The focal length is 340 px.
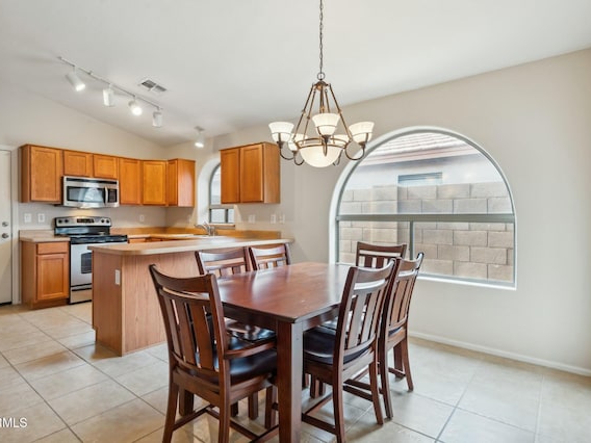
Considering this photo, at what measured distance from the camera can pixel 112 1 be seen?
2.71m

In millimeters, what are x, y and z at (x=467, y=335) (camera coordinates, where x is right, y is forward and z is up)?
(1526, 3114, -1014)

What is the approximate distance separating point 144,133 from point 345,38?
13.4ft

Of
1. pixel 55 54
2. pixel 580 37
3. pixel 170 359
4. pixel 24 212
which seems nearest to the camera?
pixel 170 359

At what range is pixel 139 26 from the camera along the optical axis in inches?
116

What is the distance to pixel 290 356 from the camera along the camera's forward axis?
1.48 meters

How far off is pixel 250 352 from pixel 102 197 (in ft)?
15.1

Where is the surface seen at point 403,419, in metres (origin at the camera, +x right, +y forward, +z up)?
(0.62, 2.01, -1.15)

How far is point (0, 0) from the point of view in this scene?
289 centimetres

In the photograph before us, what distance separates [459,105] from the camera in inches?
124

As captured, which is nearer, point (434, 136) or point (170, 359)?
point (170, 359)

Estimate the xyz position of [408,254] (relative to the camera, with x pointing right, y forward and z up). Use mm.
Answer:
(1184, 3672, -346)

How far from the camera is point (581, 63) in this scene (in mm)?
2613

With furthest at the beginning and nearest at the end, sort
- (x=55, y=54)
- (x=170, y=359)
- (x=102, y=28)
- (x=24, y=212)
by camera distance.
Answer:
(x=24, y=212)
(x=55, y=54)
(x=102, y=28)
(x=170, y=359)

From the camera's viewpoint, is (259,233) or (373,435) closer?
(373,435)

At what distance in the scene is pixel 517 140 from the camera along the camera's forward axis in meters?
2.86

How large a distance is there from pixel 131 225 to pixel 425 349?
4.91 m

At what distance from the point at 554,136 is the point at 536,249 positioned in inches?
34.5

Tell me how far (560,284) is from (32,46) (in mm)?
5353

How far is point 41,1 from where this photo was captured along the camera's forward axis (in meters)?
2.81

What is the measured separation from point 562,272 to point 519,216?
0.51m

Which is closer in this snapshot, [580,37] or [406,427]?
[406,427]

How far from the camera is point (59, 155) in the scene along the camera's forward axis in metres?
4.63
